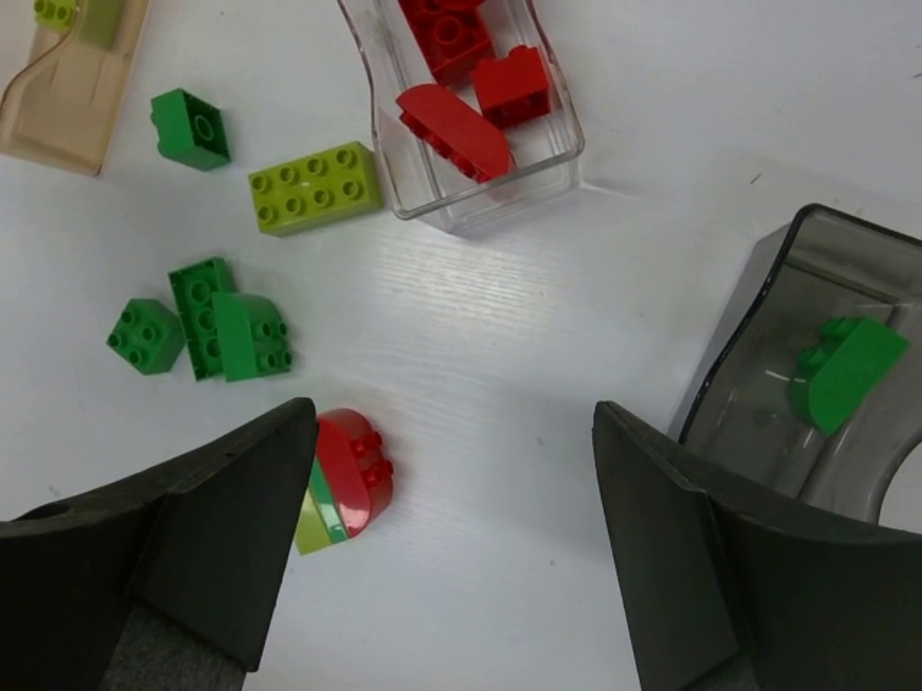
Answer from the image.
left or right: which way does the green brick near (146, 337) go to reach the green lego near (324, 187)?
right

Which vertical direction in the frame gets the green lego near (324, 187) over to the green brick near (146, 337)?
down

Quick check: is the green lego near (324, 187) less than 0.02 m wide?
no

